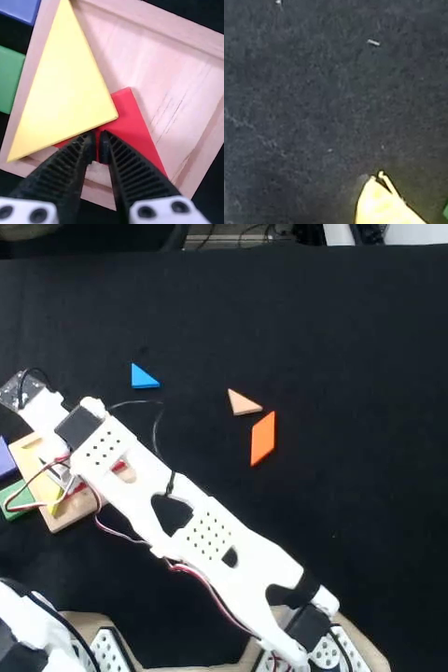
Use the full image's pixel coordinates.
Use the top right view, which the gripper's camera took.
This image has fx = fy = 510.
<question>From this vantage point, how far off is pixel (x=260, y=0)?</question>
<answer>5.3 inches</answer>
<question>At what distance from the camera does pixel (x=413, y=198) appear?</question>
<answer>6.1 inches</answer>
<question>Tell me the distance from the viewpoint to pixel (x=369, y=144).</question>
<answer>5.9 inches</answer>
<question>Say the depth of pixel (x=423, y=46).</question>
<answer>5.7 inches</answer>
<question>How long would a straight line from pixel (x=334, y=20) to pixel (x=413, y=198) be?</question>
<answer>2.2 inches</answer>
